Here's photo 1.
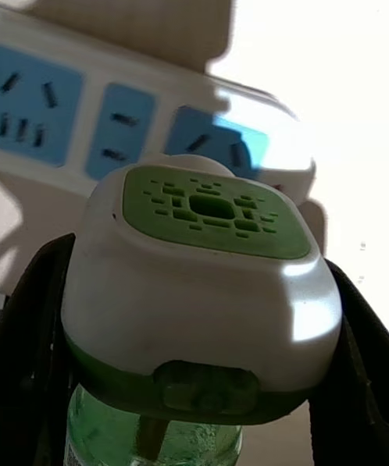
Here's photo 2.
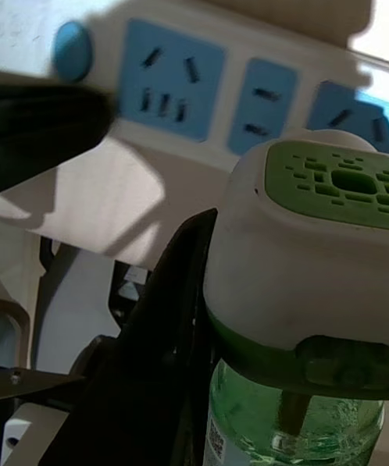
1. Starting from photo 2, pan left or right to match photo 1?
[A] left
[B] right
[B]
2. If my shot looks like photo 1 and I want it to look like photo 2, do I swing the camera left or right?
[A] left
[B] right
[A]
